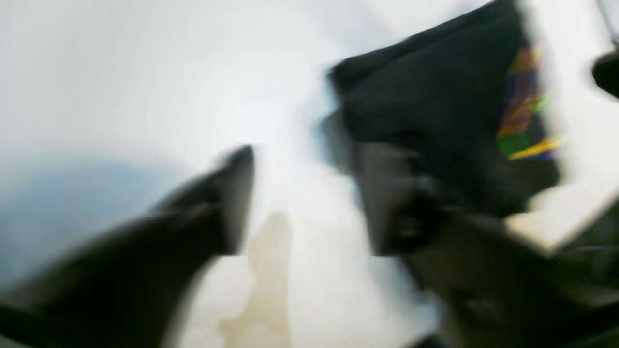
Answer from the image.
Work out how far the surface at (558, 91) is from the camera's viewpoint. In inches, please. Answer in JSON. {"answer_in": 11.7}
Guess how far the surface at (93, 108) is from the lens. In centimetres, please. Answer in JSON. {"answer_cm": 14.6}
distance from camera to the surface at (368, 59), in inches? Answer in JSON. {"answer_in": 8.1}
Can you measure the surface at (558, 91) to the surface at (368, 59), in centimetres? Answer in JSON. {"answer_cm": 25.5}
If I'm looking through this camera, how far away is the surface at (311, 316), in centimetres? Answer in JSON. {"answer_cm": 18.3}
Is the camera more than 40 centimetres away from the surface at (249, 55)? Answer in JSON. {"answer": false}
